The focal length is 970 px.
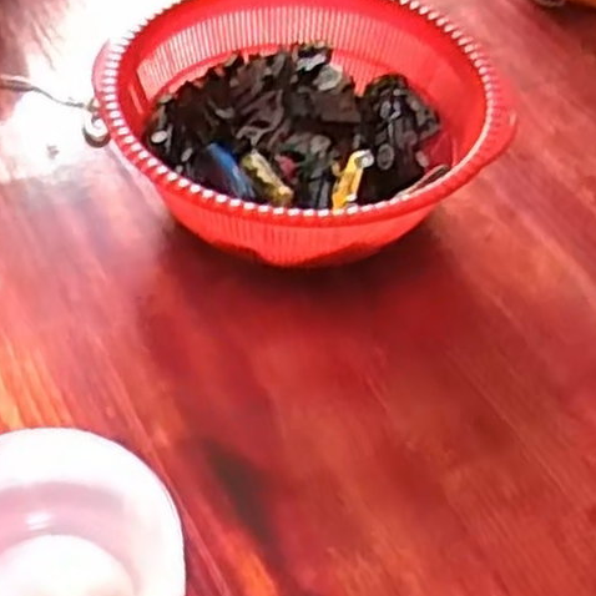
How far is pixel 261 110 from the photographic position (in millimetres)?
632

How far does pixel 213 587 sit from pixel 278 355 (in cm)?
14.8

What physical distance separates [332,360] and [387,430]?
0.185 feet

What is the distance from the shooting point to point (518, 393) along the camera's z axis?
55.3 centimetres

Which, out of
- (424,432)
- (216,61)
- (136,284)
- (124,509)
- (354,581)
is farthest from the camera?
(216,61)

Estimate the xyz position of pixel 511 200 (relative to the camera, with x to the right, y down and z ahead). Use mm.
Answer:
(142, -65, 659)

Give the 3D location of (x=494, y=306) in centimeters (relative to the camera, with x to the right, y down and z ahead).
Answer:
(11.9, 0.5, 59.7)

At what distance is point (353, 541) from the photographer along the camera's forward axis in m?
0.487

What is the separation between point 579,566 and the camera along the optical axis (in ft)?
1.595

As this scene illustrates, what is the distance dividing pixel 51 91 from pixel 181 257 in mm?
196

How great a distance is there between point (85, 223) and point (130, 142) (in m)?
0.092

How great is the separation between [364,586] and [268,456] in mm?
86

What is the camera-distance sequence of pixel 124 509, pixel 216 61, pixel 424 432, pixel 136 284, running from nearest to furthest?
1. pixel 124 509
2. pixel 424 432
3. pixel 136 284
4. pixel 216 61

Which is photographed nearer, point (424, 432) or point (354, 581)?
point (354, 581)

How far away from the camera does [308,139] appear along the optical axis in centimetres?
62.1

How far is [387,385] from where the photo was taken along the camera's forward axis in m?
0.549

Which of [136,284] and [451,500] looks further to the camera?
[136,284]

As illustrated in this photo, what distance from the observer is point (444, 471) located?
51.4 centimetres

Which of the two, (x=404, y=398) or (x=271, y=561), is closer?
(x=271, y=561)

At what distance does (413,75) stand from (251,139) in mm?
127

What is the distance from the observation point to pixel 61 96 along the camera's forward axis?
711 mm

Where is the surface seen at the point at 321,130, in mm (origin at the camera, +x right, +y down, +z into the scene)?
(14, -104, 611)

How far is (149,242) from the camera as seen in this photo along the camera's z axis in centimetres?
61.4
